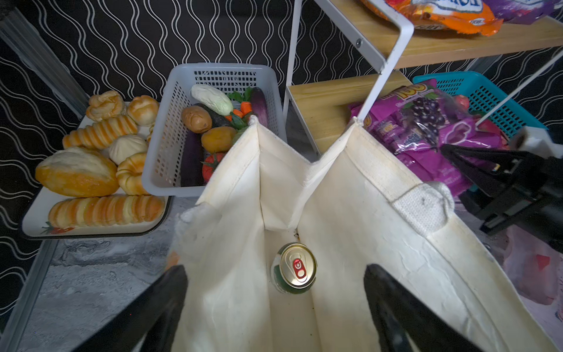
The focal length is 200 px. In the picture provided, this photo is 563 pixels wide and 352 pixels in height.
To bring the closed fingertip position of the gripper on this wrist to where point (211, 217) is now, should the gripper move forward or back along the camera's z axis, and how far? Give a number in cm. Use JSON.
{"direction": "forward", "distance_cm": 5.0}

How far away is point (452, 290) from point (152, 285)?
0.23m

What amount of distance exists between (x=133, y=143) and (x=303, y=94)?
39.0 cm

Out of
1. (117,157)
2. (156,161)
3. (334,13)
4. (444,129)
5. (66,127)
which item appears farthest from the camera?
(66,127)

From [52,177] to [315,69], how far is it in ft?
2.13

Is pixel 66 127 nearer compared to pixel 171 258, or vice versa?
pixel 171 258

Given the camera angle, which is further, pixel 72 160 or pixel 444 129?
pixel 72 160

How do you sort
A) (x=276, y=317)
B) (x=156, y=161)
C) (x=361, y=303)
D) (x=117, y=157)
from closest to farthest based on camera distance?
(x=361, y=303) → (x=276, y=317) → (x=156, y=161) → (x=117, y=157)

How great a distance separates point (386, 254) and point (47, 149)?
0.68m

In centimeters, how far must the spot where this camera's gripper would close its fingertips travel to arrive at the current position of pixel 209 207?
7.0

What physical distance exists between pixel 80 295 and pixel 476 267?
0.54 m

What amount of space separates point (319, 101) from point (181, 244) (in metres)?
0.35

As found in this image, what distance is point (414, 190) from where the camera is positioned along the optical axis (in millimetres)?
172

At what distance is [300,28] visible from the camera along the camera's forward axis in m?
0.50

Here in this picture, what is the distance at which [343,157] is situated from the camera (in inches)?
8.12

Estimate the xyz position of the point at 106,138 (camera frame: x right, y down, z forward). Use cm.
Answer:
(-39.6, -5.7, 45.6)

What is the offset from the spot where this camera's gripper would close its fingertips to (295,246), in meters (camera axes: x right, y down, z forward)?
(0.028, 0.064, 0.202)

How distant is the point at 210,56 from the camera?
0.51m

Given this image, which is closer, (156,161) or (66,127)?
(156,161)

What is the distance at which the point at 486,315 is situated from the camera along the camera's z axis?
0.16m

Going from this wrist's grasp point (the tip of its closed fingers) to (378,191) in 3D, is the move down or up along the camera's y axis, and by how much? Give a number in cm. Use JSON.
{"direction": "up", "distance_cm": 2.7}

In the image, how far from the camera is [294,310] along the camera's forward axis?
0.35 meters

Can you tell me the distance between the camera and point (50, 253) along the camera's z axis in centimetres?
35.7

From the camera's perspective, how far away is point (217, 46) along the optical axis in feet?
1.62

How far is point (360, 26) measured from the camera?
19.2 centimetres

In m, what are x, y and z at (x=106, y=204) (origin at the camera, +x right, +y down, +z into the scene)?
(-0.328, 0.071, 0.379)

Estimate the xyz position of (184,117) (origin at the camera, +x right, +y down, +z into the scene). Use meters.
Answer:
(-0.211, -0.102, 0.452)
